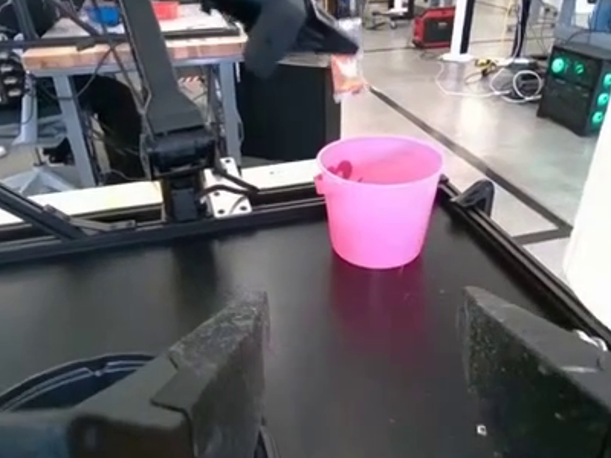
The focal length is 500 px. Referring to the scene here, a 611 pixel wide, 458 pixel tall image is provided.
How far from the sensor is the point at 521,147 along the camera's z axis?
2984mm

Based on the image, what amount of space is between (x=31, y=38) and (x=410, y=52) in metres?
4.04

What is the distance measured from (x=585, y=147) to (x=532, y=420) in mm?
3369

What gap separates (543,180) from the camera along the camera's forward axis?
2592 mm

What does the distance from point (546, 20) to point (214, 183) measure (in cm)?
421.6

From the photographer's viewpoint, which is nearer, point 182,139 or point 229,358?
point 229,358

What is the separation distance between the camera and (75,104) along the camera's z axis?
1.79 meters

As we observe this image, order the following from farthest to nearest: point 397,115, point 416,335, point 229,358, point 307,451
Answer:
point 397,115 > point 416,335 > point 307,451 > point 229,358

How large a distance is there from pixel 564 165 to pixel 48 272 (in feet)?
9.18

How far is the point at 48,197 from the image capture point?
0.74 m

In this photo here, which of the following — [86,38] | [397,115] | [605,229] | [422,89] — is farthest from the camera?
[422,89]

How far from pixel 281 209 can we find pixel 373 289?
7.38 inches

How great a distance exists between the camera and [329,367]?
0.46m

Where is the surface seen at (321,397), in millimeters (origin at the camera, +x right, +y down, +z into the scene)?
(14, 146, 425)

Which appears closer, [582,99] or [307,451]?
[307,451]

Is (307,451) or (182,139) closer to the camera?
(307,451)

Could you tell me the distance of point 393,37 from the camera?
5.58m

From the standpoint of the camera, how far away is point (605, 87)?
3005mm

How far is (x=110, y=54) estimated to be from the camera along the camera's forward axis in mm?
1746

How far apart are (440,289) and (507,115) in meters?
3.31

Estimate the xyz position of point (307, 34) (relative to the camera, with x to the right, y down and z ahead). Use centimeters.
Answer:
(0.3, -17.8, 45.3)

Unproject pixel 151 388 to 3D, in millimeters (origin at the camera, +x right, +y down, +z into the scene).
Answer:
(-19, 20, 62)

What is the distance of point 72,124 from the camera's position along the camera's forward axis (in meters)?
1.81
